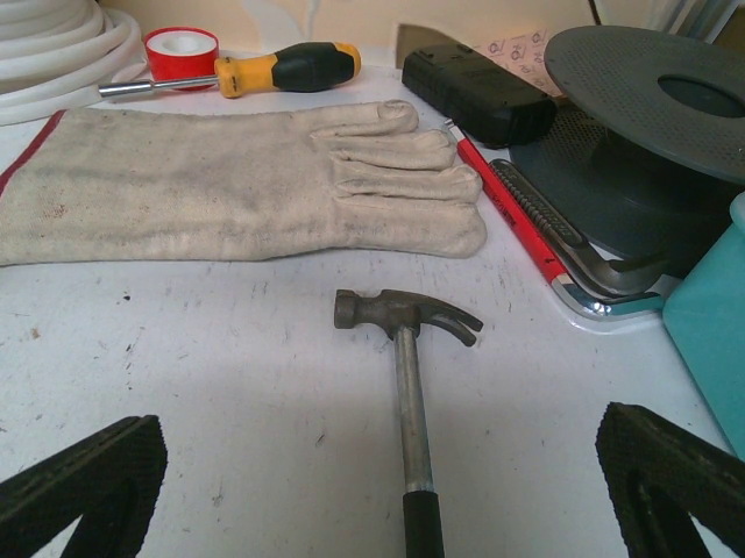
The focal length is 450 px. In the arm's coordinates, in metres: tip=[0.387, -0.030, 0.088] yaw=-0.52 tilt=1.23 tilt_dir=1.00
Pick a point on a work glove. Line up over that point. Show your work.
Work glove: at (120, 185)
Going straight down, the gripper lands at: (339, 531)
Error right in the image: about -0.121 m
Error up in the image: about 0.145 m
Image right, in the arm's axes = (cos(yaw), sin(yaw)) = (cos(-0.52), sin(-0.52)) = (0.868, -0.497)
Image up, in the arm's axes = (-sin(yaw), cos(yaw)) = (0.497, 0.868)
Move = error right * image right + error up * image up = -0.121 * (0.868, -0.497) + 0.145 * (0.497, 0.868) = (-0.033, 0.186) m
Goal = tip + move = (0.387, -0.030) + (-0.033, 0.186) = (0.354, 0.156) m
Length of the move = sqrt((-0.033)^2 + 0.186^2) = 0.189 m
Lined up already (within 0.02 m)? 0.189 >= 0.02, so no
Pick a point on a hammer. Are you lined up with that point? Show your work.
Hammer: at (399, 313)
Going straight down, the gripper lands at: (339, 531)
Error right in the image: about 0.020 m
Error up in the image: about 0.084 m
Image right, in the arm's axes = (cos(yaw), sin(yaw)) = (cos(-0.52), sin(-0.52)) = (0.868, -0.497)
Image up, in the arm's axes = (-sin(yaw), cos(yaw)) = (0.497, 0.868)
Move = error right * image right + error up * image up = 0.020 * (0.868, -0.497) + 0.084 * (0.497, 0.868) = (0.059, 0.063) m
Goal = tip + move = (0.387, -0.030) + (0.059, 0.063) = (0.446, 0.033) m
Length of the move = sqrt(0.059^2 + 0.063^2) = 0.086 m
Lined up (within 0.02 m)? 0.086 >= 0.02, so no
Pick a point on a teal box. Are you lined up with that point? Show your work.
Teal box: at (704, 310)
Going straight down, the gripper lands at: (339, 531)
Error right in the image: about 0.157 m
Error up in the image: about 0.089 m
Image right, in the arm's axes = (cos(yaw), sin(yaw)) = (cos(-0.52), sin(-0.52)) = (0.868, -0.497)
Image up, in the arm's axes = (-sin(yaw), cos(yaw)) = (0.497, 0.868)
Move = error right * image right + error up * image up = 0.157 * (0.868, -0.497) + 0.089 * (0.497, 0.868) = (0.181, -0.001) m
Goal = tip + move = (0.387, -0.030) + (0.181, -0.001) = (0.568, -0.031) m
Length of the move = sqrt(0.181^2 + (-0.001)^2) = 0.181 m
Lined up (within 0.02 m)? 0.181 >= 0.02, so no
